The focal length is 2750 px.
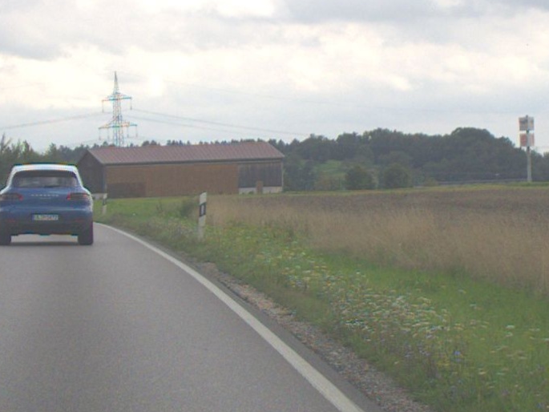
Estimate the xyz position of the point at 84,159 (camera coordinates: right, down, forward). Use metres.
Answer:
(-3.58, -0.88, 51.79)

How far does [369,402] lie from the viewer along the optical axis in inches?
679

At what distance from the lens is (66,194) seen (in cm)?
5290

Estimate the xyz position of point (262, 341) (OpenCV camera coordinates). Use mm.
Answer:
(-100, 1122, 23026)

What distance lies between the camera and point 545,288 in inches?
1317

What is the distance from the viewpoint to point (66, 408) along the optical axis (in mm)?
16756

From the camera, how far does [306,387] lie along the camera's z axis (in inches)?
727

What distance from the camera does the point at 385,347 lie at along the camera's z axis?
22.2 metres

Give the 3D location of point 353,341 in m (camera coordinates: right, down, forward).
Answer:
(0.67, 1.15, 23.48)

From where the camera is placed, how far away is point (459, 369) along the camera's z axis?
1829 centimetres

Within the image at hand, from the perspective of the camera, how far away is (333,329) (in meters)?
25.3

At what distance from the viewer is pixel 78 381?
18842mm
